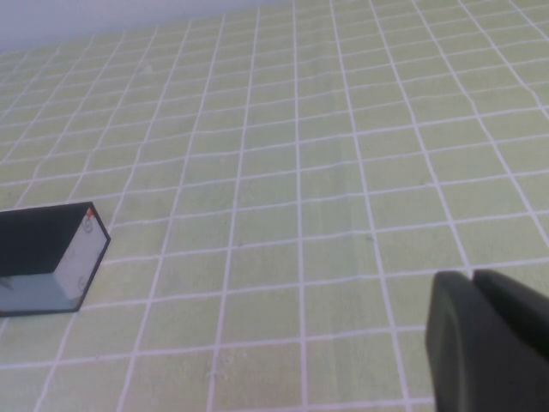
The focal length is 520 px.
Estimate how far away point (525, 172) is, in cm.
35.1
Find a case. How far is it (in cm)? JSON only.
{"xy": [51, 258], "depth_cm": 32.1}
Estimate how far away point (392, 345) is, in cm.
27.4
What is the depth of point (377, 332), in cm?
28.1
